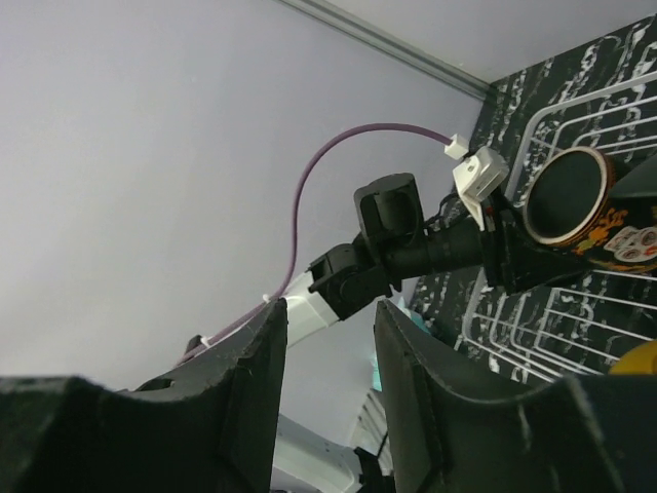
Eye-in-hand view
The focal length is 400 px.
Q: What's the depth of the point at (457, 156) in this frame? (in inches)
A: approx. 16.4 inches
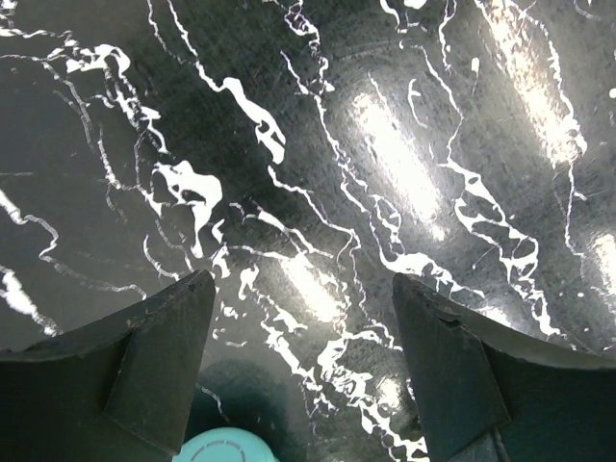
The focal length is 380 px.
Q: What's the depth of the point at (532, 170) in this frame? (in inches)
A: approx. 9.1 inches
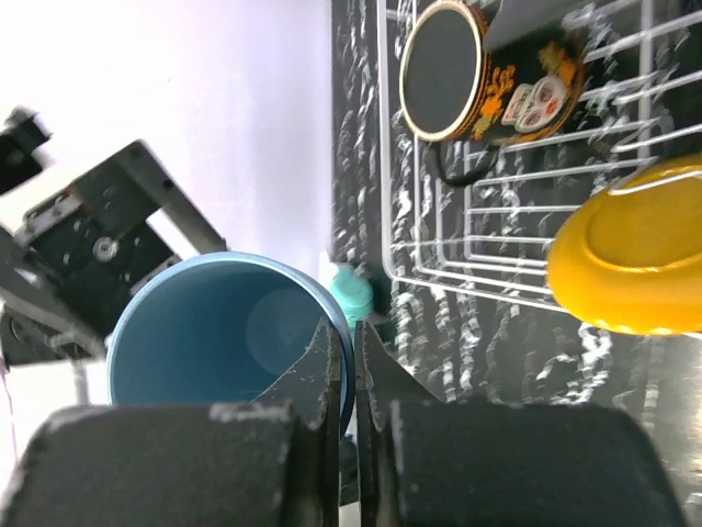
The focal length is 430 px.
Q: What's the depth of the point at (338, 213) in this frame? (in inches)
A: approx. 32.0 inches
